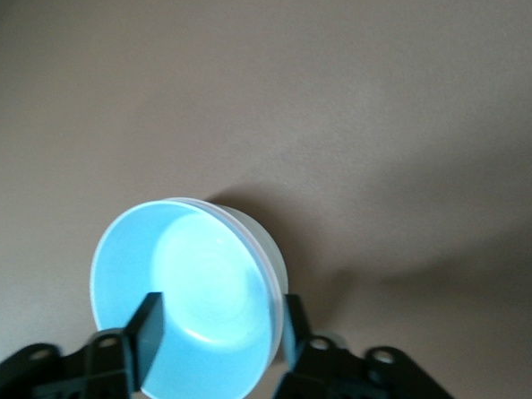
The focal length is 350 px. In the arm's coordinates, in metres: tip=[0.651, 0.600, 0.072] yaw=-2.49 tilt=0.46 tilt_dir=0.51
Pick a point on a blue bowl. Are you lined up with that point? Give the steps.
Blue bowl: at (184, 291)
Spot straight below the gripper: (264, 280)
Offset right in the picture ≈ -0.059 m
Offset up in the picture ≈ -0.016 m
Picture right, in the arm's axes = (cos(yaw), sin(yaw)) = (cos(-2.49), sin(-2.49)) = (-0.795, -0.606)
Picture up, in the arm's axes = (-sin(yaw), cos(yaw)) = (0.606, -0.795)
Move = offset right × picture right + offset up × picture up = -0.059 × (-0.795, -0.606) + (-0.016) × (0.606, -0.795) = (0.037, 0.048) m
New position = tip + move = (0.651, 0.600) + (0.037, 0.048) = (0.688, 0.648) m
Distance to move = √(0.037² + 0.048²) = 0.061 m
Lined up (within 0.02 m)? 0.061 ≥ 0.02, so no
